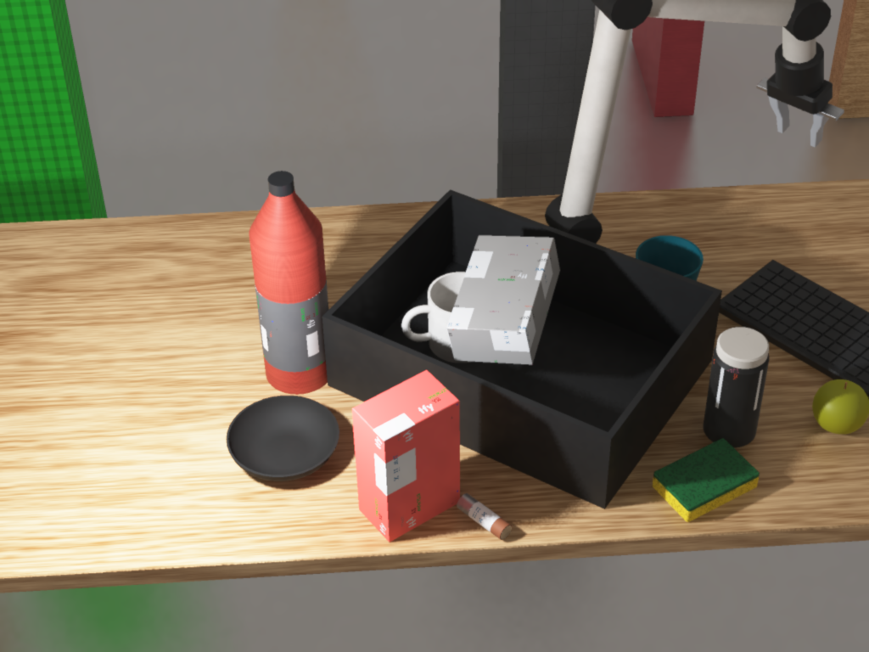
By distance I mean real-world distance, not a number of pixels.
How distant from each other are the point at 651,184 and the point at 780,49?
1802mm

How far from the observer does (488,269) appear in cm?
197.1

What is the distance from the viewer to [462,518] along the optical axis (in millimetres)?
1867

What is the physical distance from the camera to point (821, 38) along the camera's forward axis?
4.358m

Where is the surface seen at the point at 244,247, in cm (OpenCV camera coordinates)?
(-26.9, -11.1, 224.4)

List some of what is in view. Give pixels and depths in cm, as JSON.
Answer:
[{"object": "box", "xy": [407, 454], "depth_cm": 176.6}, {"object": "bottle", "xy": [290, 289], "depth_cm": 190.4}]

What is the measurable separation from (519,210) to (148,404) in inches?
24.56

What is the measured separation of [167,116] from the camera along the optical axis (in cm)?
412.3

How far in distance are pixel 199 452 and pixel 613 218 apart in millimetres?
711

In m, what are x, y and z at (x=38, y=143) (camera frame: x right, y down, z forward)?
(-0.746, -0.343, 2.983)

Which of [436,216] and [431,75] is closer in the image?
[436,216]

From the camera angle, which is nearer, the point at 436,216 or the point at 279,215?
the point at 279,215

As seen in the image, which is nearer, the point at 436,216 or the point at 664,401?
the point at 664,401

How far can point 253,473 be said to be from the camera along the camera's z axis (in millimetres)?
1879

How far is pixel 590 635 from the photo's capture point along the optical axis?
2.887m

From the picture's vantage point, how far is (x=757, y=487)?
1896 mm

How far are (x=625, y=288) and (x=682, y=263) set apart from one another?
117mm

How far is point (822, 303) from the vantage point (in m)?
2.114
